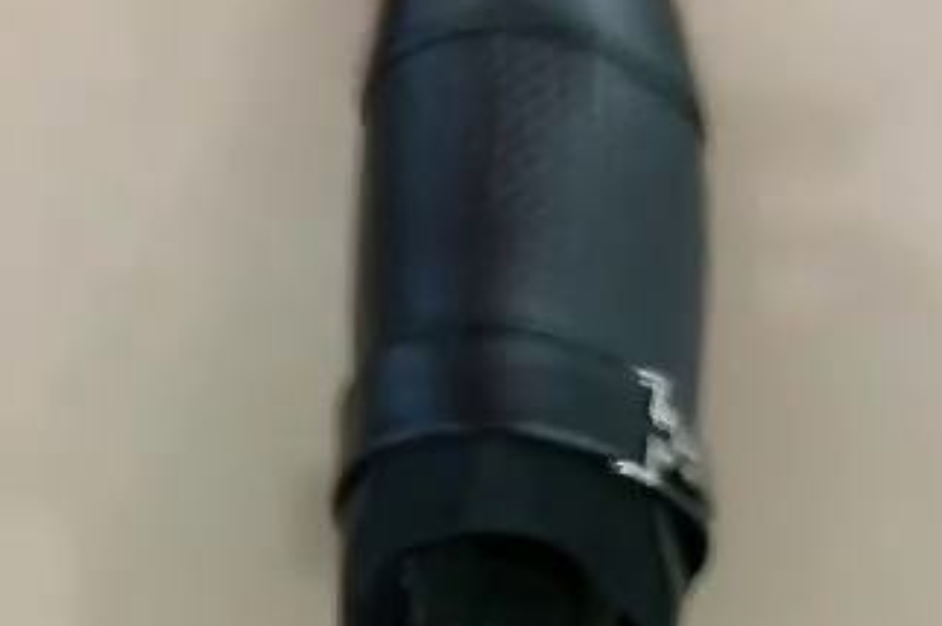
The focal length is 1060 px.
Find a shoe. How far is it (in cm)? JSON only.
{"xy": [519, 498], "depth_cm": 18.4}
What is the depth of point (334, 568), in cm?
29.3
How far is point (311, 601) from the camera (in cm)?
29.6
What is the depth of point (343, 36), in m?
0.258
